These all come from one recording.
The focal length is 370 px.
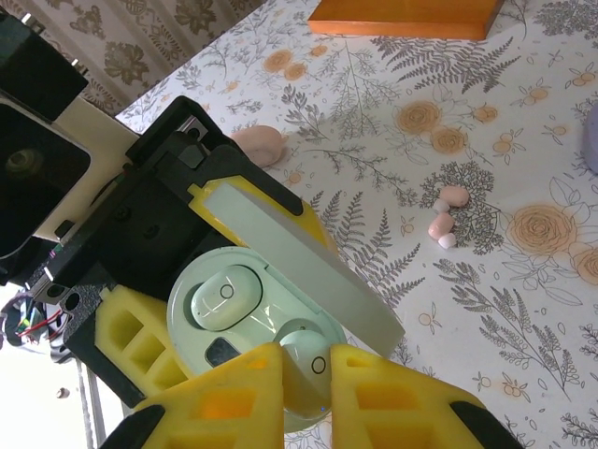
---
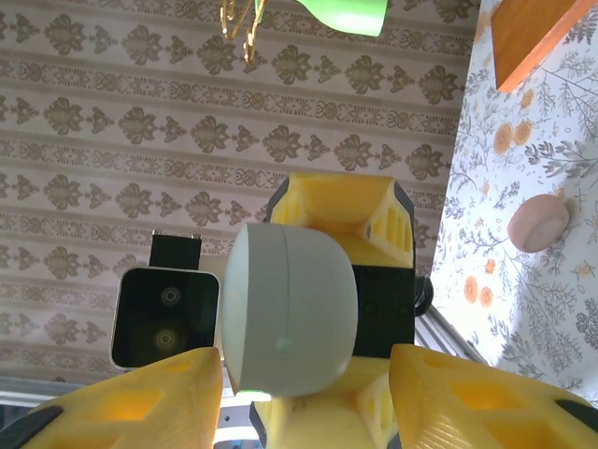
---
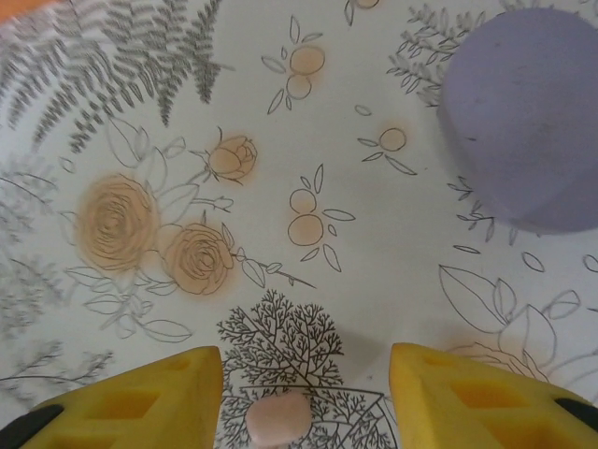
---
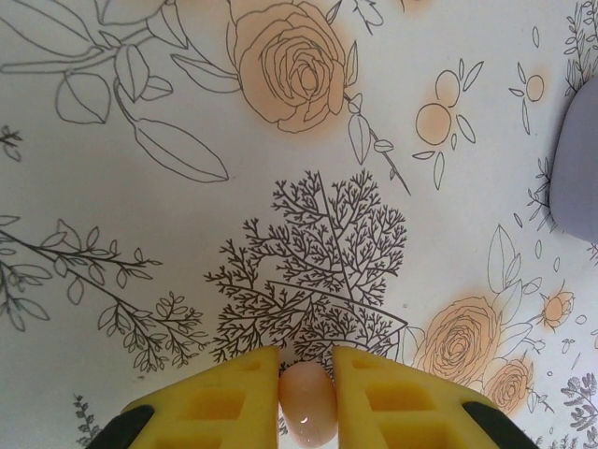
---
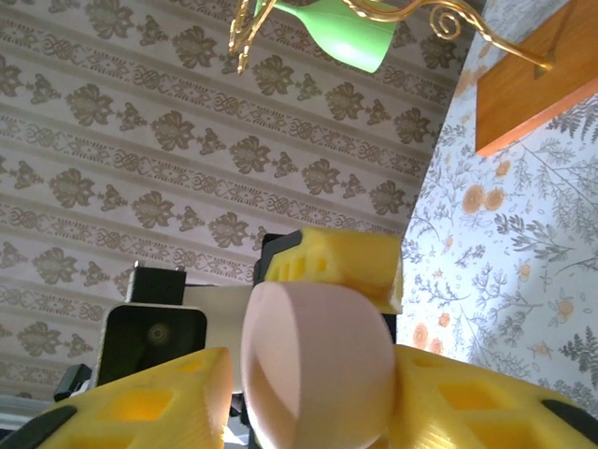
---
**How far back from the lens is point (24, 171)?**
Approximately 595 millimeters

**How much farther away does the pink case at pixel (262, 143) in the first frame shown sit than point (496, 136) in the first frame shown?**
Approximately 51 millimeters

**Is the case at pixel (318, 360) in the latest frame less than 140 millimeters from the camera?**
Yes

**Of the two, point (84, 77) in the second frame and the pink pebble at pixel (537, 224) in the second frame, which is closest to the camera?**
The pink pebble at pixel (537, 224) in the second frame

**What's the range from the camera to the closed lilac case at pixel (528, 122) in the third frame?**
Approximately 88 millimeters

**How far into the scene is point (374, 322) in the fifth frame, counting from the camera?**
Approximately 80 millimeters

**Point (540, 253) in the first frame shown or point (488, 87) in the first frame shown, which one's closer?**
Point (540, 253) in the first frame shown

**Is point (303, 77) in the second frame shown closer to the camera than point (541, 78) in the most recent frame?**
No

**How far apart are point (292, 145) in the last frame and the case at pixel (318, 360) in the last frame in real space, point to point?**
Approximately 610 millimeters

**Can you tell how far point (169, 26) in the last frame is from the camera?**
Approximately 589 millimeters

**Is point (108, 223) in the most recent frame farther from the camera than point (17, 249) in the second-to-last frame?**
Yes

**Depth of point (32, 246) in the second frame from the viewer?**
Approximately 713 millimeters

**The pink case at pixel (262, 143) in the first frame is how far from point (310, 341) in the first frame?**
Approximately 289 millimeters

